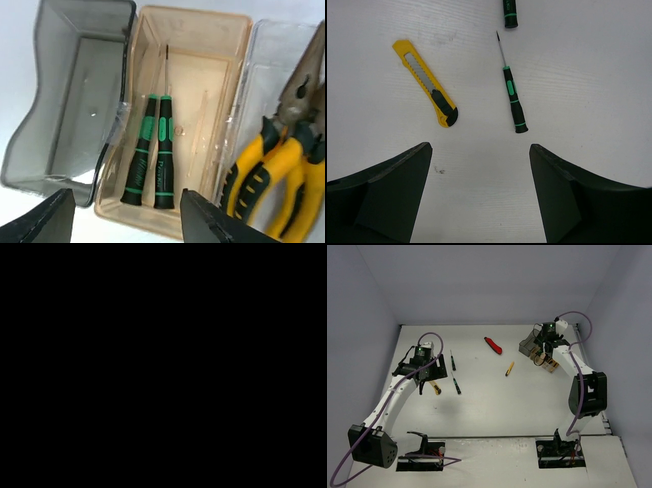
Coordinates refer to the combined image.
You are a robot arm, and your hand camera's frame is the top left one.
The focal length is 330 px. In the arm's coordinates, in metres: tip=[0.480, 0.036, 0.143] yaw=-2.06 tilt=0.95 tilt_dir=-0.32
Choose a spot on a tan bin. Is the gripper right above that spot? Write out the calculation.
Tan bin: at (195, 16)
Going straight down, the gripper lands at: (164, 186)
Gap right in the picture ≈ 0.030 m
Gap up in the picture ≈ 0.123 m
Picture right, in the arm's axes = (cos(yaw), sin(yaw)) = (cos(-2.06), sin(-2.06)) = (-0.470, -0.883)
Picture up, in the arm's axes = (-sin(yaw), cos(yaw)) = (0.883, -0.470)
Move = gap right · picture right + gap up · picture up = 0.030 · (-0.470, -0.883) + 0.123 · (0.883, -0.470) = (0.095, -0.084) m
New position = tip + move = (0.480, 0.036) + (0.095, -0.084) = (0.575, -0.048) m
Distance to move = √(0.095² + (-0.084)²) = 0.127 m
Lined up (within 0.02 m)? 0.127 ≥ 0.02, so no
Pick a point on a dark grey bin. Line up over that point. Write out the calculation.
Dark grey bin: at (41, 118)
Going straight down, the gripper lands at: (164, 186)
Gap right in the picture ≈ -0.105 m
Gap up in the picture ≈ 0.059 m
Picture right, in the arm's axes = (cos(yaw), sin(yaw)) = (cos(-2.06), sin(-2.06)) = (-0.470, -0.883)
Picture up, in the arm's axes = (-sin(yaw), cos(yaw)) = (0.883, -0.470)
Move = gap right · picture right + gap up · picture up = -0.105 · (-0.470, -0.883) + 0.059 · (0.883, -0.470) = (0.101, 0.065) m
New position = tip + move = (0.480, 0.036) + (0.101, 0.065) = (0.581, 0.101) m
Distance to move = √(0.101² + 0.065²) = 0.120 m
Already lined up (within 0.02 m)? 0.120 ≥ 0.02, so no
